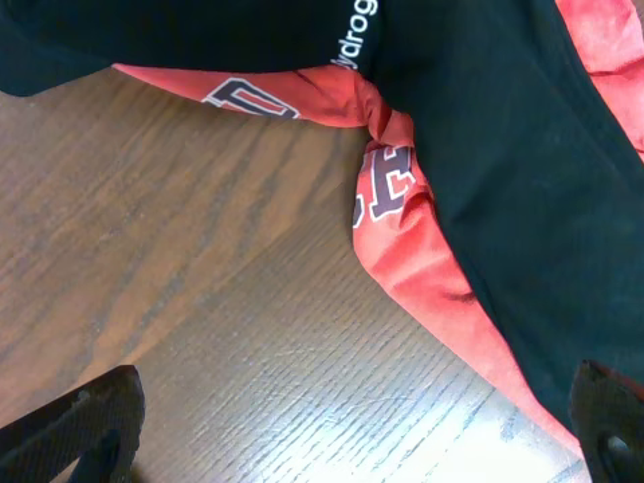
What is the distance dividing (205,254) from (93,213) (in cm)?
6.8

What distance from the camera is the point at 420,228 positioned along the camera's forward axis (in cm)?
23.8

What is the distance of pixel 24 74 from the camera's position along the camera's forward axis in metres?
0.237

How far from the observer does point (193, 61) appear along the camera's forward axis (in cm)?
22.1

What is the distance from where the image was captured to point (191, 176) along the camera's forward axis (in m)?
0.254

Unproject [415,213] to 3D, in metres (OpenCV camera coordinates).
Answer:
(0.051, -0.015, 0.235)

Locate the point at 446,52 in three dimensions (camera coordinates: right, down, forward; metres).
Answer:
(0.058, -0.088, 0.198)

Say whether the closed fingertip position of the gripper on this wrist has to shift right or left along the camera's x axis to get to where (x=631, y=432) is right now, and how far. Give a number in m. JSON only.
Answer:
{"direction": "right", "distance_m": 0.046}

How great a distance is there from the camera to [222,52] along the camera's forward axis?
21.9 centimetres

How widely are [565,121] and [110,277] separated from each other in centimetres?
26.5

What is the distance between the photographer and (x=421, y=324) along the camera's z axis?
247mm

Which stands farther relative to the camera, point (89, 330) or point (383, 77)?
point (89, 330)

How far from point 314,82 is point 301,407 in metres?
0.183

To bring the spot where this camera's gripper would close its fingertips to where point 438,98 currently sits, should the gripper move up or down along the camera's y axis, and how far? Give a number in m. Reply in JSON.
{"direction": "up", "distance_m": 0.103}

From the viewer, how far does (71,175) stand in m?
0.256

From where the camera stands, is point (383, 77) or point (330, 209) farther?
point (330, 209)

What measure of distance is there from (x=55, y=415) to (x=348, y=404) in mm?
196

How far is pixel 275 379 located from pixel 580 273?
0.584 feet

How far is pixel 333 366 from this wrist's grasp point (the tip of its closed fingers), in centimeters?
16.1

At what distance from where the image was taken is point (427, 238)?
23.9cm

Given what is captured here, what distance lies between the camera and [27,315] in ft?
0.842

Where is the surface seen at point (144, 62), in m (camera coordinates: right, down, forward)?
(-0.087, -0.088, 0.218)

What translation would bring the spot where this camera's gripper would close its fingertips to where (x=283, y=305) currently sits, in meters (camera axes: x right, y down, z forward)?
(-0.028, 0.002, 0.158)

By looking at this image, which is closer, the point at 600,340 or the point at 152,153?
the point at 600,340

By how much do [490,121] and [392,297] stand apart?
108 millimetres
